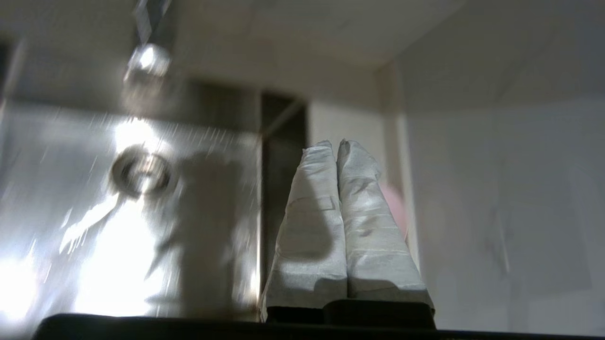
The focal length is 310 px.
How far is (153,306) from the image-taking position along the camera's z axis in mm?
537

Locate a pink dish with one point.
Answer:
(396, 204)
